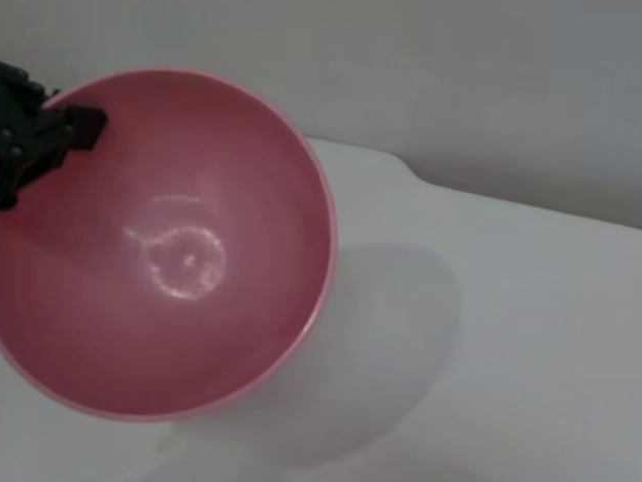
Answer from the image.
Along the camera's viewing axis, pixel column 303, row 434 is 34.2 cm out.
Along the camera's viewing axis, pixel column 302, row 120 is 52.2 cm out.
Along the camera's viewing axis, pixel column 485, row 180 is 45.1 cm out.
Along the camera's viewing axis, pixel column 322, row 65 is 46.3 cm out.
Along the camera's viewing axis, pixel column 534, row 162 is 41.2 cm out.
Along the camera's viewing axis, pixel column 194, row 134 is 30.6 cm out.
